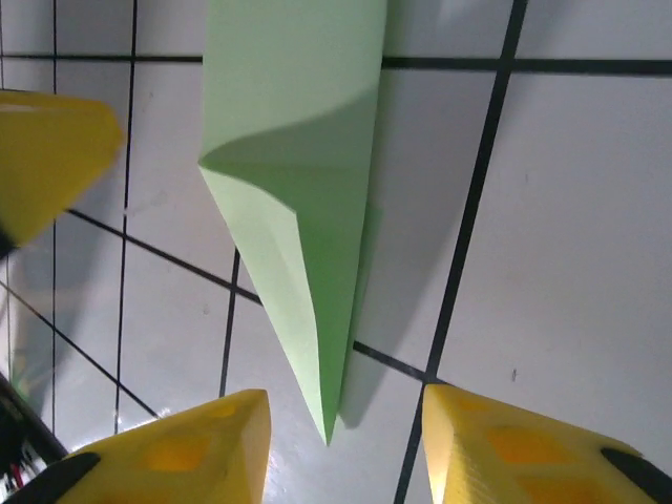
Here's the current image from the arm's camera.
[request] you're the gripper. is the plane at pixel [306, 189] less than 6 cm from your fingertips?
1. No
2. Yes
[reply] 1
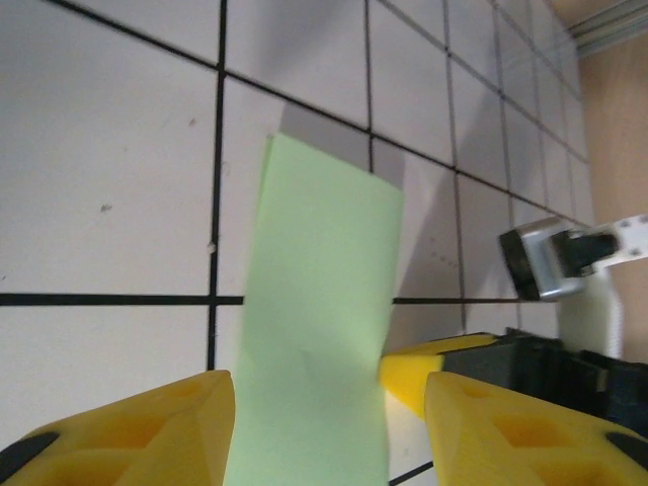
[request] you're the gripper. is the paper at pixel [320, 304] less than 7 cm from your fingertips?
1. Yes
2. No
[reply] 2
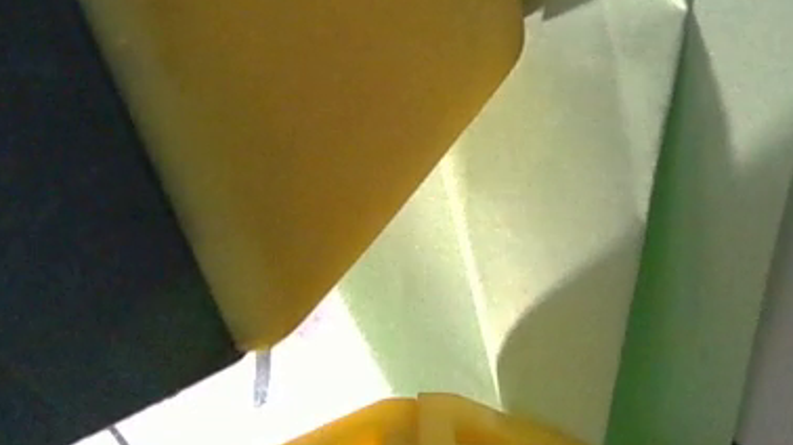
[request] you're the gripper. is the paper at pixel [567, 171] less than 5.7 cm from your fingertips?
1. No
2. Yes
[reply] 2
